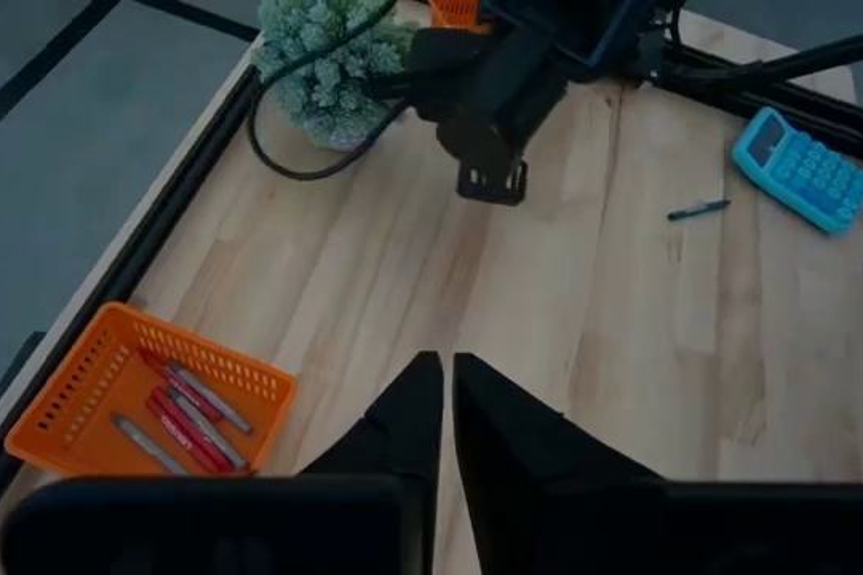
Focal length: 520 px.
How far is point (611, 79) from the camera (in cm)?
66.0
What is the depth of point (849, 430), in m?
0.489
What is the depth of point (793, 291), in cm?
55.3
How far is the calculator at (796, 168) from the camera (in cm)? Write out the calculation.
True span ~ 15.4 cm
Opposite edges: (744, 133), (859, 211)
Span in the image = sqrt((859 - 744)**2 + (211 - 133)**2) = 139 px
Depth = focal length * true span / span in the image = 520 * 15.4 / 139 = 57.6 cm
